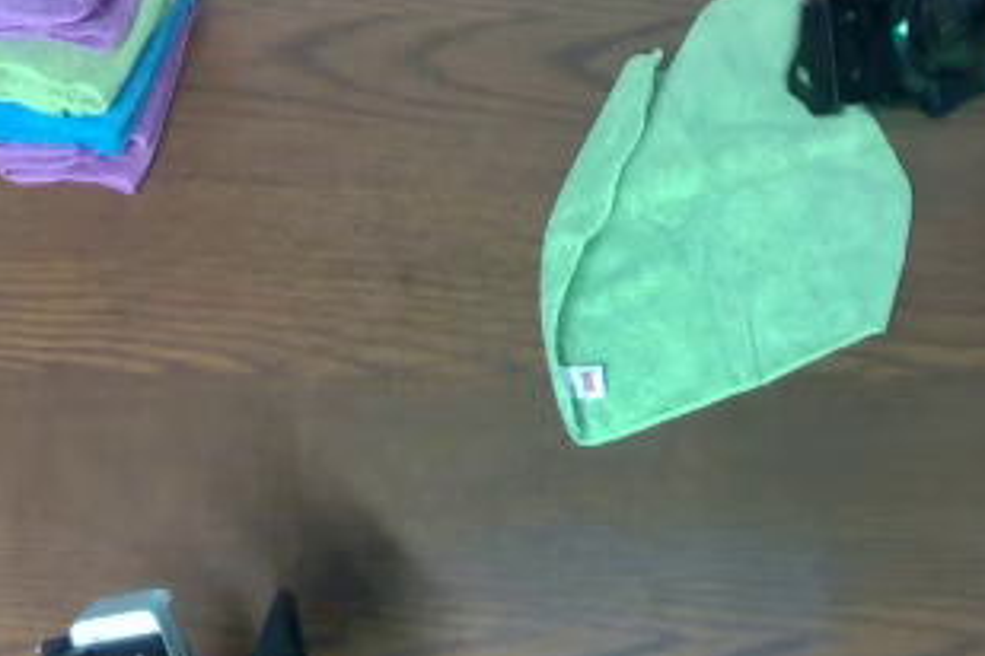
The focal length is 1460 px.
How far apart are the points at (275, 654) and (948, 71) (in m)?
0.462
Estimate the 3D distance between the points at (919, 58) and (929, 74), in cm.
1.2
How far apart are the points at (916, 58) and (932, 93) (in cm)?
4.8
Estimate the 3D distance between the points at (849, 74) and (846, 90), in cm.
0.9
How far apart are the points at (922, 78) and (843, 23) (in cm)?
5.4
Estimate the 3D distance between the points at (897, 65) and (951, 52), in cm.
5.2
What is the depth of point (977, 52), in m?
0.689
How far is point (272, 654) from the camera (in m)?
0.718
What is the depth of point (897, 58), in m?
0.800
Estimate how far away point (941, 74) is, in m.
0.784
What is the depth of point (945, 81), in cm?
79.4
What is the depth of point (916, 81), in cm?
80.6
